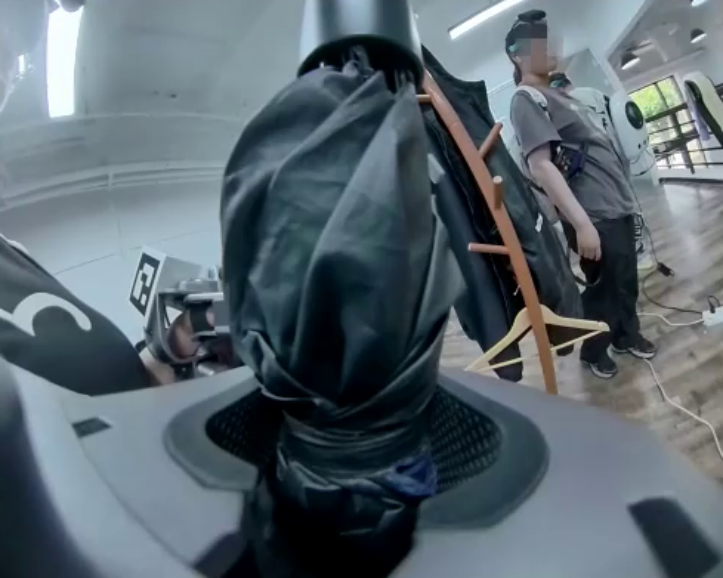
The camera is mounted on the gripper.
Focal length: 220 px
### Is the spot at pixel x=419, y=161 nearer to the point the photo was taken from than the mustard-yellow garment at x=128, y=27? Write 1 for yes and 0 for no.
I can't spot any mustard-yellow garment.

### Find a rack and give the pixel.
x=513, y=257

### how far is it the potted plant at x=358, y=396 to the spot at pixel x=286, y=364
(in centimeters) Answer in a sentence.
I don't see the potted plant anywhere in the frame.

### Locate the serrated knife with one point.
This image doesn't seem to have a serrated knife in it.

